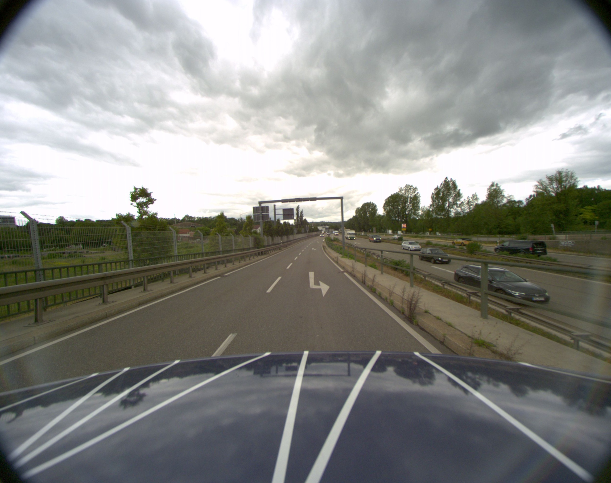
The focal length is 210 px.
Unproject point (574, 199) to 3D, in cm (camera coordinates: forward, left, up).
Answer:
(4498, -5604, 924)

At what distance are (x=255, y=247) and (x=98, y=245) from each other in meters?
16.5

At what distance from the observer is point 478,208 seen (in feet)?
209

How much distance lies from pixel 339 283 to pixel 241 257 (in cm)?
1207

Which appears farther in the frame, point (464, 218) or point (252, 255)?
point (464, 218)

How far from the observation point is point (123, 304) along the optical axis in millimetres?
5917

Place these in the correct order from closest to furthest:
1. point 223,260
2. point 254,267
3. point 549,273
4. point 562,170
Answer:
point 223,260 → point 254,267 → point 549,273 → point 562,170

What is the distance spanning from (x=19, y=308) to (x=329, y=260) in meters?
15.7

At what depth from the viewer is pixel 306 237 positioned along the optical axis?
7818cm

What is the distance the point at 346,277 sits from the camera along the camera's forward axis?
31.4 ft

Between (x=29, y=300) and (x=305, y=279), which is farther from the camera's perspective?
(x=305, y=279)

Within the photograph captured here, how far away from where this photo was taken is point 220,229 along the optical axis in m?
17.6

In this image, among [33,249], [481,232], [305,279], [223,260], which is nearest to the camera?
[33,249]

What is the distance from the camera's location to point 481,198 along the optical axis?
63492mm

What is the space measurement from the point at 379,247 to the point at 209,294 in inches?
1442

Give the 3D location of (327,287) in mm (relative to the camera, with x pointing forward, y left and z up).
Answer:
(7690, -738, -1565)

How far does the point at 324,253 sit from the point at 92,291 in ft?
72.4

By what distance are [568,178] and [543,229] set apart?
44.5 feet

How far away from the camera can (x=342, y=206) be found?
94.4 feet

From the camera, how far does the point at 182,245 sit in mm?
10427

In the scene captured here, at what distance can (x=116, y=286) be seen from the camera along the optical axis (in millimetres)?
5712

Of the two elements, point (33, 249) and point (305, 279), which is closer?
point (33, 249)

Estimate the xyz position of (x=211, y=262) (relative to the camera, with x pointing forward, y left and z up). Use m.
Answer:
(11.33, 5.04, -0.97)
